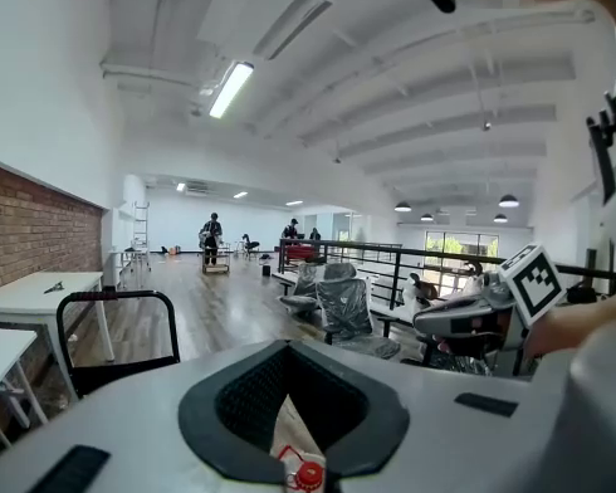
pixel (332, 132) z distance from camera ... 13 feet
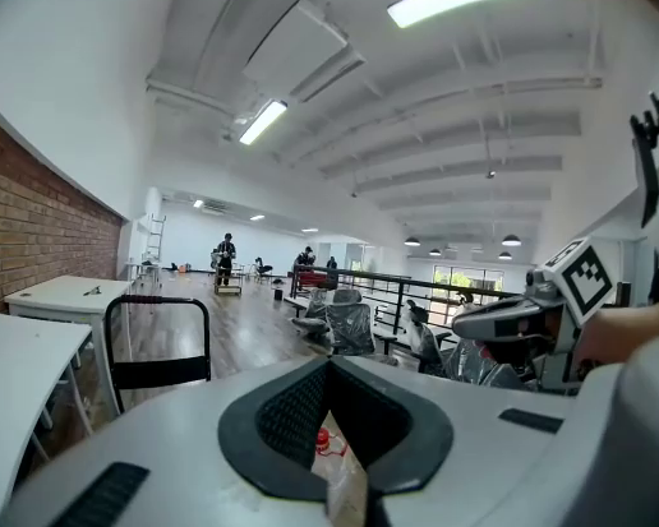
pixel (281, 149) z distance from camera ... 12 feet
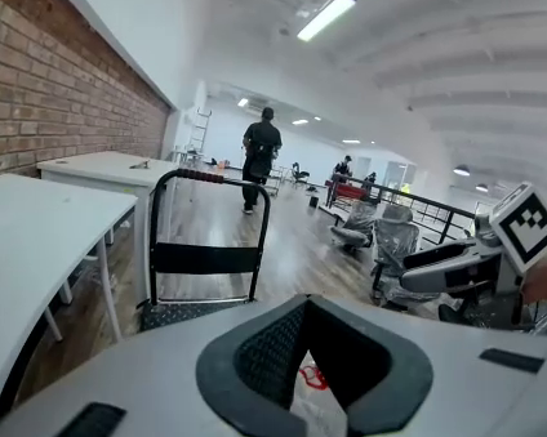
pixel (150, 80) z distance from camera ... 5 feet
